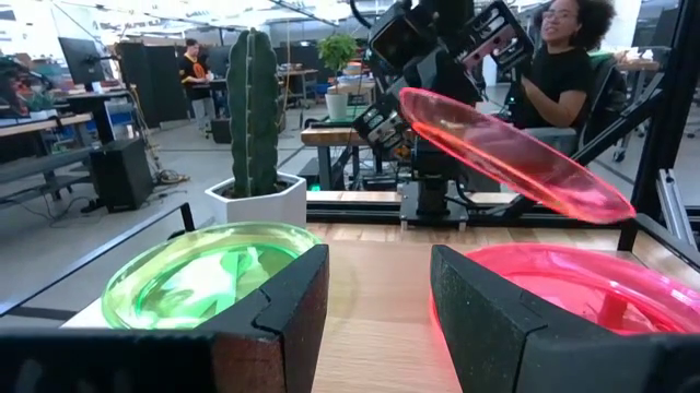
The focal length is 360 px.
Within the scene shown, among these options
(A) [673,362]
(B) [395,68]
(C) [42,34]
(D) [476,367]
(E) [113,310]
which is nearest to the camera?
(A) [673,362]

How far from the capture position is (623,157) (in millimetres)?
3548

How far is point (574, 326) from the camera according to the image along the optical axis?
59mm

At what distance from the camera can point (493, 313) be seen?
6.8cm

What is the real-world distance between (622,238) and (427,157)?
37.3cm

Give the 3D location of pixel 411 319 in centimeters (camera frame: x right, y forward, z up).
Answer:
(3.9, 23.2, -7.9)

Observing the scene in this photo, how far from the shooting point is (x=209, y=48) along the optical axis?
509.2 centimetres

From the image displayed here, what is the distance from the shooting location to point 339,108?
6.797ft

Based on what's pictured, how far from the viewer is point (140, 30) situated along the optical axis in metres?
4.762

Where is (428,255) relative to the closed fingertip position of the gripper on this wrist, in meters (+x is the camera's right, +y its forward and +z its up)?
(0.055, 0.194, -0.029)

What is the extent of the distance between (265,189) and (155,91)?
5.573 metres

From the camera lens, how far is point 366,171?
2.850 m

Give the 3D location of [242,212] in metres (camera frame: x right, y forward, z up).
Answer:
(-0.148, 0.477, -0.017)

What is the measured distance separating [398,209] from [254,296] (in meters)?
0.685

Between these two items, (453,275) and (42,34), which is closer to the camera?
(453,275)

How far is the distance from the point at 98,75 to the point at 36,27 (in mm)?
875

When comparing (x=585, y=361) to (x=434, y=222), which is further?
(x=434, y=222)

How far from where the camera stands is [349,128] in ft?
5.984

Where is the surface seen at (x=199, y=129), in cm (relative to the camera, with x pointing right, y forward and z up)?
(-236.0, 545.0, 108.3)

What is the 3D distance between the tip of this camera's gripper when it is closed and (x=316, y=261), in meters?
0.028

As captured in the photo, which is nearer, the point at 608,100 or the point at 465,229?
the point at 465,229

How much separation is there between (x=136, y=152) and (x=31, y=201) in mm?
1370

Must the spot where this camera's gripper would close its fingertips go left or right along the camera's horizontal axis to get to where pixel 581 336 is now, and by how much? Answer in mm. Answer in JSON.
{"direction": "right", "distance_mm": 26}

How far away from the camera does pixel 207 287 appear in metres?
0.277

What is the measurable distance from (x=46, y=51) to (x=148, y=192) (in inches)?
82.95

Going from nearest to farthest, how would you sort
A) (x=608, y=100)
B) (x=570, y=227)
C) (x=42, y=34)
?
1. (x=570, y=227)
2. (x=608, y=100)
3. (x=42, y=34)

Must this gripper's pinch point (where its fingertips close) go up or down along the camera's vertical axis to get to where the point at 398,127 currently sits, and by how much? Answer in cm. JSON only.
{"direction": "up", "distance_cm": 9.9}
